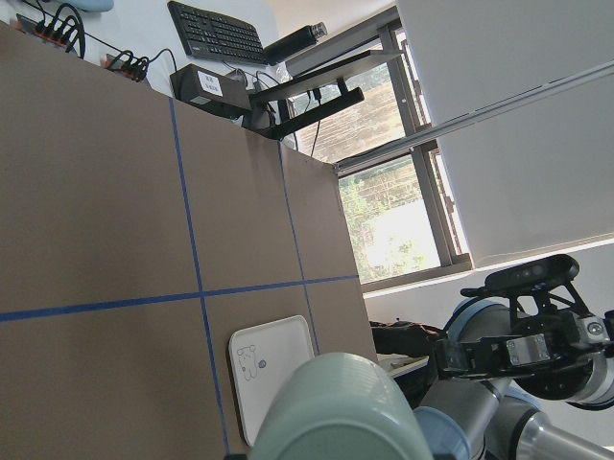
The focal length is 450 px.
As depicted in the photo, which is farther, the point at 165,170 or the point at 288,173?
the point at 288,173

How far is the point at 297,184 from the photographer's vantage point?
1.289 m

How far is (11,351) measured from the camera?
0.514m

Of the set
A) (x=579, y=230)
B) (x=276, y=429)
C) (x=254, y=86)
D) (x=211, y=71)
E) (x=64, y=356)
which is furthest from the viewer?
(x=579, y=230)

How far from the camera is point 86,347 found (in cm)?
59.7

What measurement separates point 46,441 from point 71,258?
230 millimetres

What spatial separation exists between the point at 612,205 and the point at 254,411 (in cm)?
214.0

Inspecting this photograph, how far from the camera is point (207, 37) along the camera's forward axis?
1232mm

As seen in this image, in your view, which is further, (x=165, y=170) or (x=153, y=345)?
(x=165, y=170)

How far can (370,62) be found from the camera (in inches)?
44.72

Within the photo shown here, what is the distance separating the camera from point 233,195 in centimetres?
99.1

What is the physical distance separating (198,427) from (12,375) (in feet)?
1.027

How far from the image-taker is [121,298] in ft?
2.184

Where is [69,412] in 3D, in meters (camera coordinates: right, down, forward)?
(-0.297, 0.226, 0.555)

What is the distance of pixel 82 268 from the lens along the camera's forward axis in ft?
2.039

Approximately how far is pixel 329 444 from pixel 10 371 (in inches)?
19.41

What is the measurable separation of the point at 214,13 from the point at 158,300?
94.2 cm

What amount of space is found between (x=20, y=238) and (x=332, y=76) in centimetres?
82.9

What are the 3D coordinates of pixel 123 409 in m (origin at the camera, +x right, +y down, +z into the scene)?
(-0.256, 0.248, 0.620)

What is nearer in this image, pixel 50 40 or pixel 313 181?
pixel 50 40

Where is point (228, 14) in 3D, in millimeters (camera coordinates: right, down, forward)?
(-246, -686, 1403)

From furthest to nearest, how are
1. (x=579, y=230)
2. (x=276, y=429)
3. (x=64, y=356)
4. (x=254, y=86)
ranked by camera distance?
1. (x=579, y=230)
2. (x=254, y=86)
3. (x=64, y=356)
4. (x=276, y=429)

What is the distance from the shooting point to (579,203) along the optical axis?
2260 millimetres
